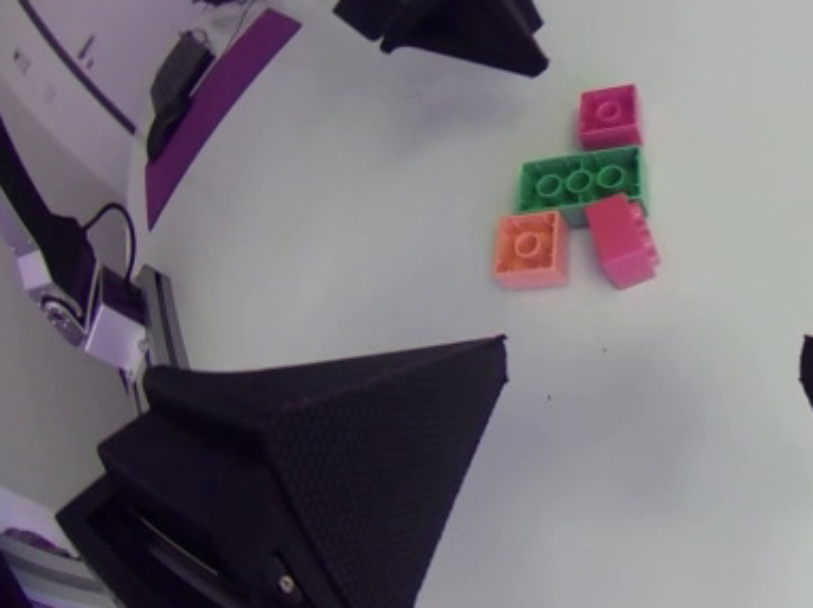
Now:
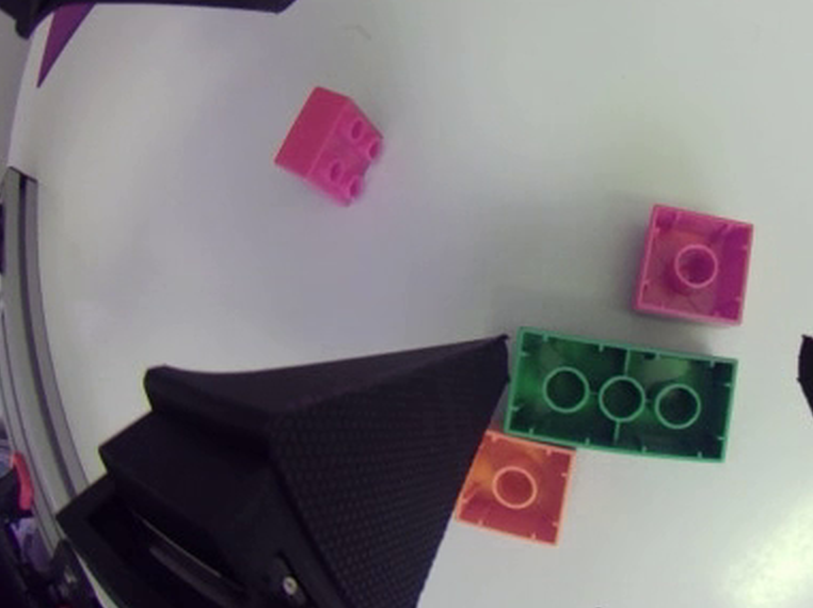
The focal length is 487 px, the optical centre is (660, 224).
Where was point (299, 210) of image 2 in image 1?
[398, 185]
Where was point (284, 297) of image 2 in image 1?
[393, 230]
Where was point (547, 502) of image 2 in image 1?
[547, 249]
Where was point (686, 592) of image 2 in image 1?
[665, 320]
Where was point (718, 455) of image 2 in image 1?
[638, 188]
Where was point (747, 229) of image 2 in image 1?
[631, 86]
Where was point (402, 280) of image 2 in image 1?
[463, 191]
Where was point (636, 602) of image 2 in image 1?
[630, 337]
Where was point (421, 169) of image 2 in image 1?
[466, 140]
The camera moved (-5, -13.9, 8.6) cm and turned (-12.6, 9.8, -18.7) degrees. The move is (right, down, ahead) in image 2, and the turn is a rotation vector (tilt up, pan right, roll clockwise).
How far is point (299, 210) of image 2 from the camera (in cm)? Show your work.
In image 1: (398, 185)
Lens distortion: too large to triangulate
Depth ≈ 15.1 cm
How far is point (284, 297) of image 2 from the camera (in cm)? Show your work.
In image 1: (393, 230)
Lens distortion: too large to triangulate
Depth ≈ 14.2 cm
